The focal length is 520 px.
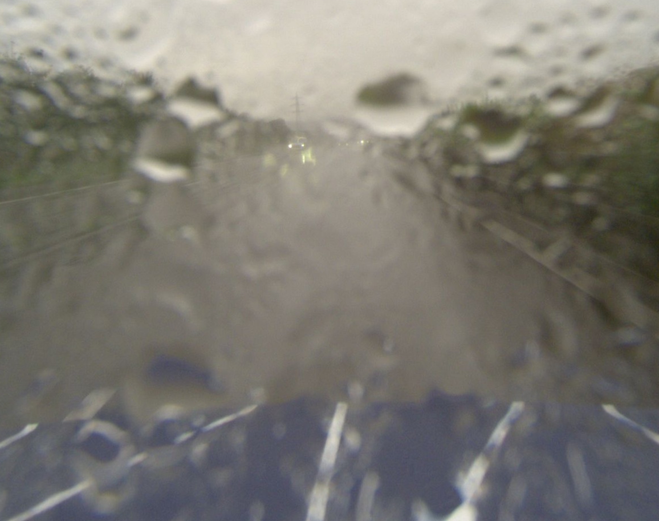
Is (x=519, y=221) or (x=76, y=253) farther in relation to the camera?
(x=519, y=221)

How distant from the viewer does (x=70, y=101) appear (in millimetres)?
36608

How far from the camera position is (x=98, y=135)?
37.2 m

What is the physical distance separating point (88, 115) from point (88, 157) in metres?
8.41

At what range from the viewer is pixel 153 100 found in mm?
52946

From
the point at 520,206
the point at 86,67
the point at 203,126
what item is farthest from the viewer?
the point at 203,126

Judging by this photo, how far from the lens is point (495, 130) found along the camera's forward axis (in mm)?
11280

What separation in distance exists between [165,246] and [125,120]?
136 feet

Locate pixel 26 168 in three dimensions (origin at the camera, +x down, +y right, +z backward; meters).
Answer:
(-4.84, -15.67, -26.93)

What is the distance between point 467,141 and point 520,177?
270 centimetres

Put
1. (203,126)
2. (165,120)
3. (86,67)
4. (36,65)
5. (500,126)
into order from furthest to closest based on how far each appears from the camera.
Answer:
(203,126) → (165,120) → (86,67) → (36,65) → (500,126)

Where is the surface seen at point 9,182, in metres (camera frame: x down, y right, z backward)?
(-3.31, -13.20, -21.66)

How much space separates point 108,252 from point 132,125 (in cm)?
4291

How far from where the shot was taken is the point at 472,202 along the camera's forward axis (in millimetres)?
11644

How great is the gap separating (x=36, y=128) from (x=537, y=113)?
1179 inches

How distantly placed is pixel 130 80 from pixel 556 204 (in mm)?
52363

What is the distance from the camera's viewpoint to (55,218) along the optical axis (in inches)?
486

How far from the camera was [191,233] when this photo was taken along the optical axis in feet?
31.7

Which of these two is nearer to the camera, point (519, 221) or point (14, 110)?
point (519, 221)

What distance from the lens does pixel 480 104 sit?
14.1 m

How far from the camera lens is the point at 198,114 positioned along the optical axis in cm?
6620

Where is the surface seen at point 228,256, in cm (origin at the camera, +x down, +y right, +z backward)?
(-10, -138, -737)
